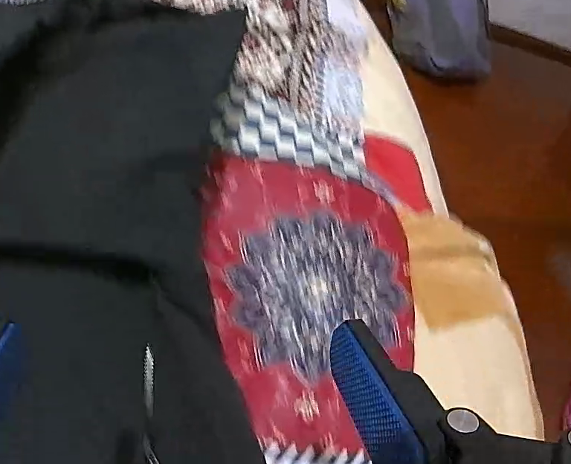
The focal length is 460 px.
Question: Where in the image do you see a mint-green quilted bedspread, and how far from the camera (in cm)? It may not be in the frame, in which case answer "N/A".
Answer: N/A

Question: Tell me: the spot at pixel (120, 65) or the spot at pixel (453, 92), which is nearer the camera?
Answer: spot at pixel (120, 65)

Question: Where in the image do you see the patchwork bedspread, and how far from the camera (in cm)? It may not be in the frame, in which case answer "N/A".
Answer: (307, 268), 30.5 cm

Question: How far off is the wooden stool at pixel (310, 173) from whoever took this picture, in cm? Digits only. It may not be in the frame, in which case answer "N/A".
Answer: N/A

